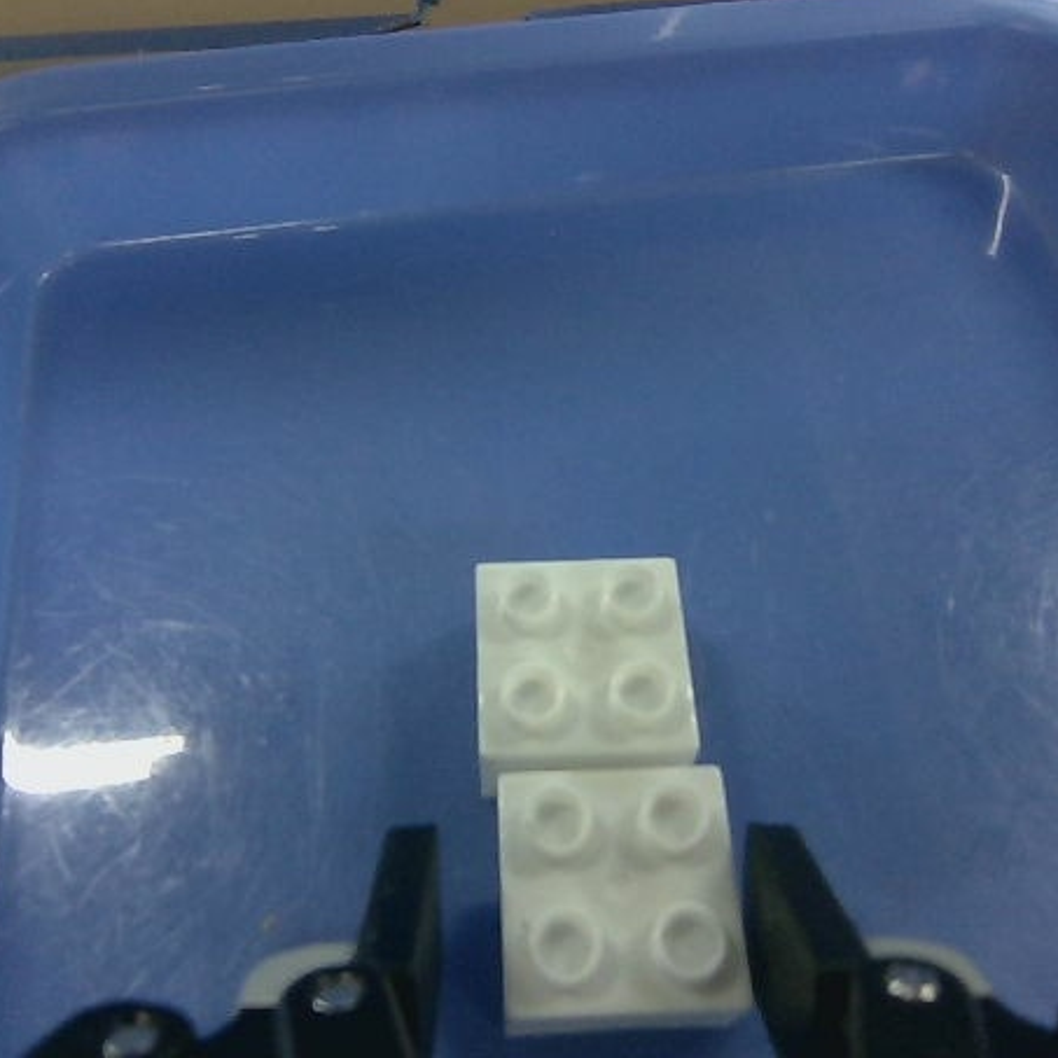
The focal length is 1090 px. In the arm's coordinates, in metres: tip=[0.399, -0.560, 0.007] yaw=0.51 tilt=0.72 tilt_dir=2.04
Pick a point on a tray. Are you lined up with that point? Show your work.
Tray: at (830, 300)
Going straight down, the gripper lands at: (591, 888)
Error right in the picture ≈ 0.057 m
Error up in the picture ≈ 0.119 m
Picture right, in the arm's axes = (cos(yaw), sin(yaw)) = (cos(0.51), sin(0.51)) = (0.873, 0.488)
Picture up, in the arm's axes = (-sin(yaw), cos(yaw)) = (-0.488, 0.873)
Move = error right · picture right + error up · picture up = 0.057 · (0.873, 0.488) + 0.119 · (-0.488, 0.873) = (-0.008, 0.132) m
New position = tip + move = (0.399, -0.560) + (-0.008, 0.132) = (0.391, -0.428) m
Length of the move = √((-0.008)² + 0.132²) = 0.132 m
Lined up (within 0.02 m)? 0.132 ≥ 0.02, so no
